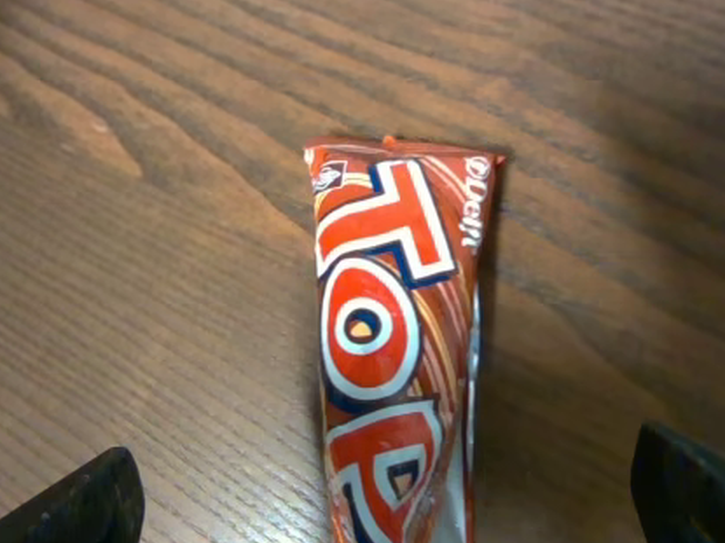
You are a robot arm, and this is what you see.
To bring the jaws onto the snack bag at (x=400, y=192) vertically in the wrist view, the gripper should travel 34 mm up.
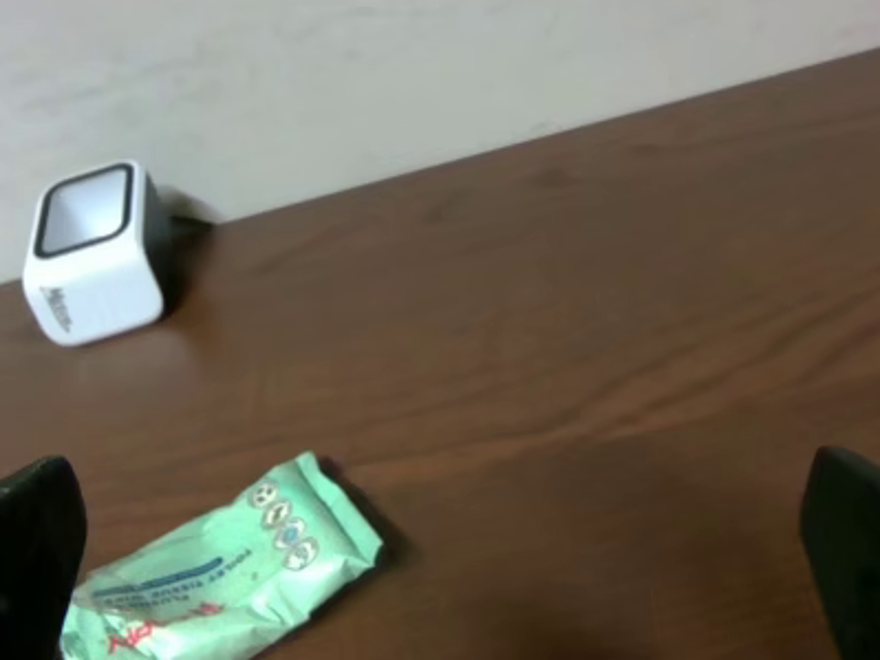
To bring the jaws onto the packet vertically in the wrist view, the gripper should travel 152 mm down.
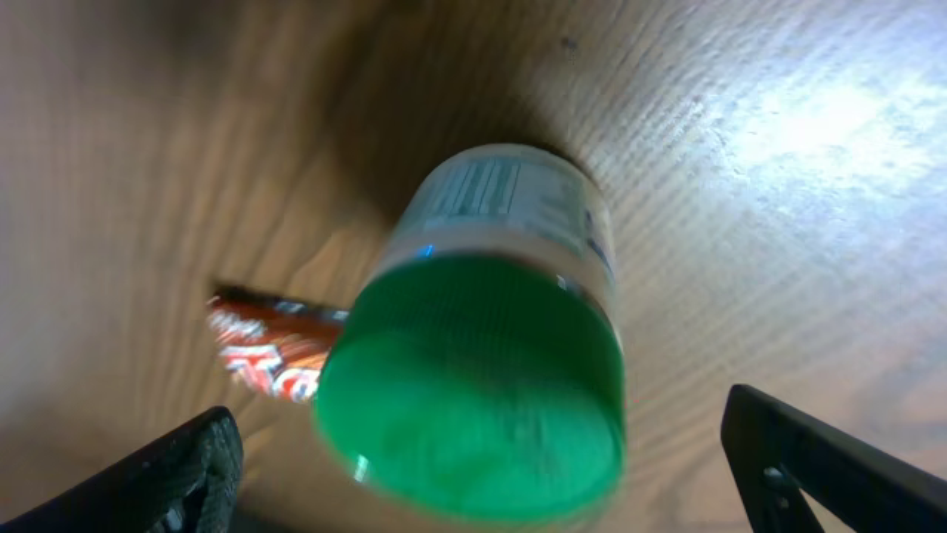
To bring the jaws onto the small green-topped container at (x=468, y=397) vertically in the wrist view, the gripper should travel 9 mm up.
